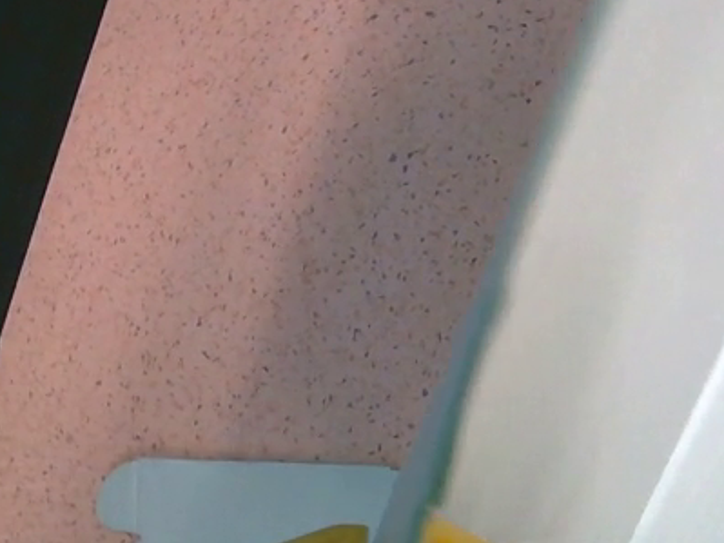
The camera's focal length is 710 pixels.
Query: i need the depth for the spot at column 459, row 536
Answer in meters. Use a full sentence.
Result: Measured from the camera, the spot at column 459, row 536 is 0.083 meters away.
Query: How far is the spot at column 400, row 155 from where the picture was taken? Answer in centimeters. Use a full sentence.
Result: The estimated depth of the spot at column 400, row 155 from the camera is 33.2 centimeters.
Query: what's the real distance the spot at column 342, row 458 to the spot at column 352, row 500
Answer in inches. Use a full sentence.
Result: Going straight from the spot at column 342, row 458 to the spot at column 352, row 500 covers 0.8 inches.
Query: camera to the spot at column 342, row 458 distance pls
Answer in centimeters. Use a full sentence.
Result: Relative to the camera, the spot at column 342, row 458 sits at a depth of 31.3 centimeters.
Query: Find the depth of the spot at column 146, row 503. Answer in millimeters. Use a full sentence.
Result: Looking through the camera, the spot at column 146, row 503 is about 357 millimeters away.
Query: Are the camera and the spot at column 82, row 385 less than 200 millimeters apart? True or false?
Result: false
